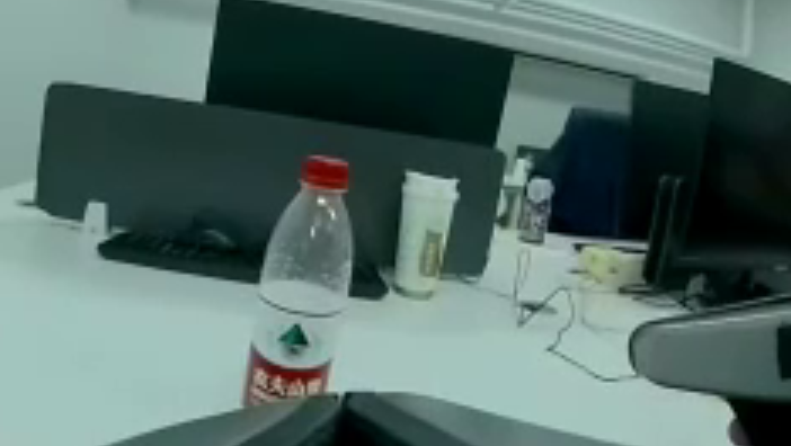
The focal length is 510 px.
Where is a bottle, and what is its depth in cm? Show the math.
Location: (309, 248)
Edges: (261, 276), (348, 290)
Apparent size = sqrt((348 - 261)^2 + (290 - 276)^2) = 88 px
Real size: about 6.0 cm
Distance = focal length * real size / apparent size = 510 * 6.0 / 88 = 34.8 cm
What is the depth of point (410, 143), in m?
0.869
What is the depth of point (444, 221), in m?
0.779
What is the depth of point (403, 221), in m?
0.798
